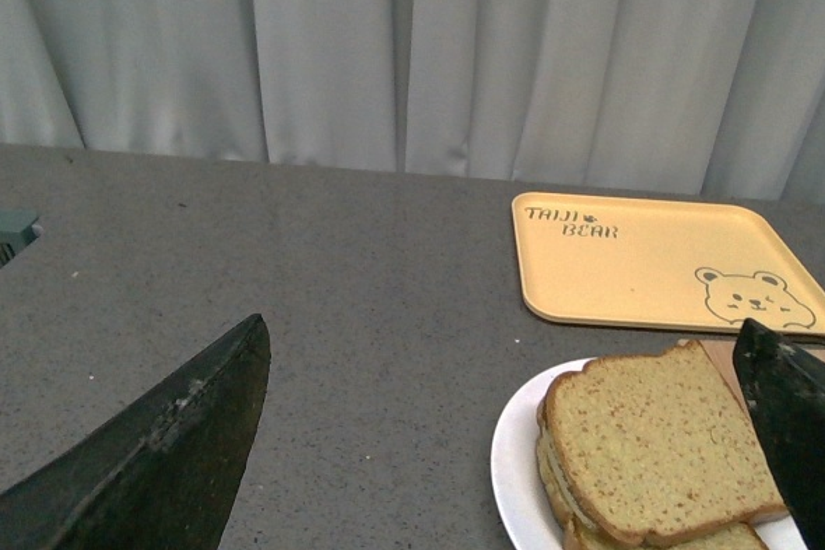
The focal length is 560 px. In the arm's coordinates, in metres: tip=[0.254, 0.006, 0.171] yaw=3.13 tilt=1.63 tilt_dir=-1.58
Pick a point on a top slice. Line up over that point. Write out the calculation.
Top slice: pixel (653, 440)
Where the gripper would land: below the image
Error right in the image ≈ 0.121 m
Error up in the image ≈ 0.157 m
Image right, in the arm's axes = (cos(yaw), sin(yaw)) = (cos(3.13), sin(3.13)) = (-1.000, 0.012)
Image up, in the arm's axes = (-sin(yaw), cos(yaw)) = (-0.012, -1.000)
Move = error right * image right + error up * image up = 0.121 * (-1.000, 0.012) + 0.157 * (-0.012, -1.000) = (-0.123, -0.156) m
New position = tip + move = (0.254, 0.006) + (-0.123, -0.156) = (0.131, -0.150) m
Distance to move = sqrt((-0.123)^2 + (-0.156)^2) = 0.199 m
Lined up before moving (within 0.02 m)? 0.199 >= 0.02, so no
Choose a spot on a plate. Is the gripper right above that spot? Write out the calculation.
Plate: pixel (523, 505)
Where the gripper would land: below the image
Error right in the image ≈ 0.044 m
Error up in the image ≈ 0.143 m
Image right, in the arm's axes = (cos(yaw), sin(yaw)) = (cos(3.13), sin(3.13)) = (-1.000, 0.012)
Image up, in the arm's axes = (-sin(yaw), cos(yaw)) = (-0.012, -1.000)
Move = error right * image right + error up * image up = 0.044 * (-1.000, 0.012) + 0.143 * (-0.012, -1.000) = (-0.046, -0.142) m
New position = tip + move = (0.254, 0.006) + (-0.046, -0.142) = (0.208, -0.136) m
Distance to move = sqrt((-0.046)^2 + (-0.142)^2) = 0.149 m
Lined up (within 0.02 m)? 0.149 >= 0.02, so no
